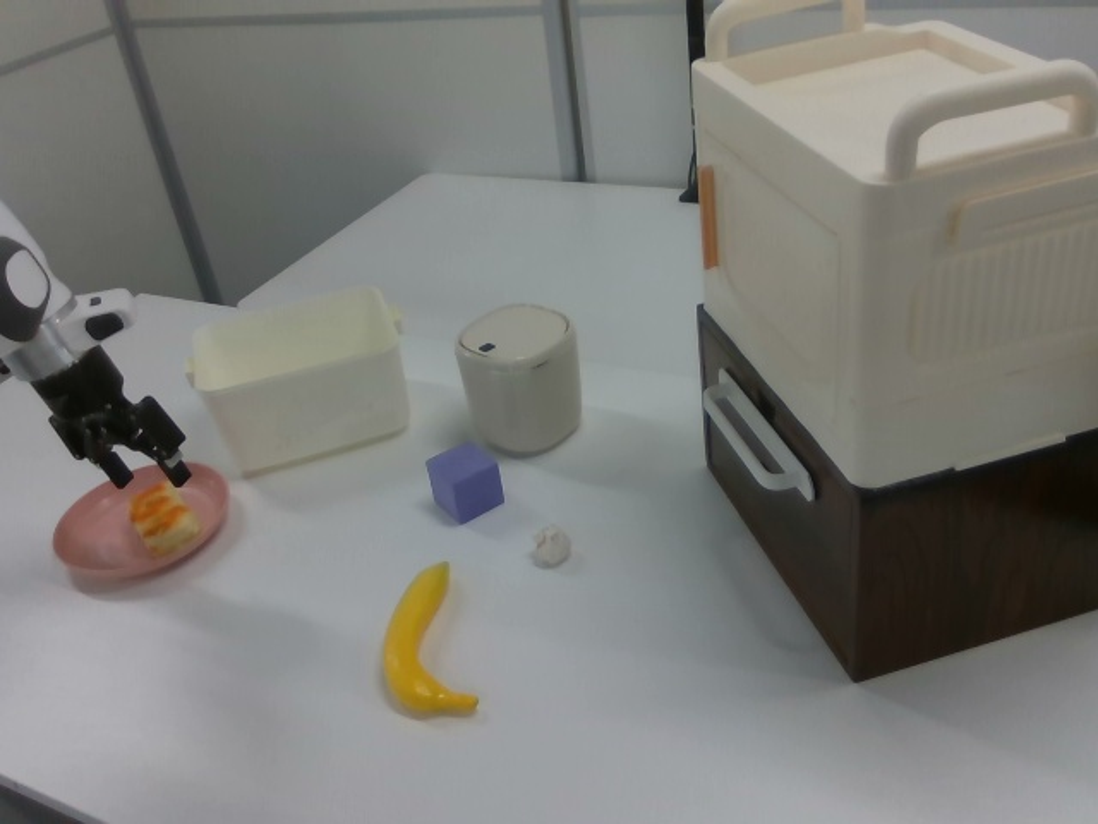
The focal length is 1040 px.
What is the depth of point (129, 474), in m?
1.143
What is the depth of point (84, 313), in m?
0.991
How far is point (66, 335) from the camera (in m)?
0.985
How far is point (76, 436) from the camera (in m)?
1.107
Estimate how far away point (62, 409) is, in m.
1.022
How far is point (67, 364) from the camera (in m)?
1.006
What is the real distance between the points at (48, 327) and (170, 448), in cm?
16.3
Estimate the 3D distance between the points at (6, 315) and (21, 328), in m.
0.020
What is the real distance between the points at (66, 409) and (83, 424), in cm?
5.7
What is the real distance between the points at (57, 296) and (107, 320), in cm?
4.8
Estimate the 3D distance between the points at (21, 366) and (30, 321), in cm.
10.8
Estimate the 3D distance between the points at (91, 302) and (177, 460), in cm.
18.0
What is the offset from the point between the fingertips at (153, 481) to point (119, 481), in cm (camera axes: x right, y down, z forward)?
-4.2, 0.1, 1.3
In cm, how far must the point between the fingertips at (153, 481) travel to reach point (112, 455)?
5.5
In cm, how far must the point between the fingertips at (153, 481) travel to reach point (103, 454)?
6.1
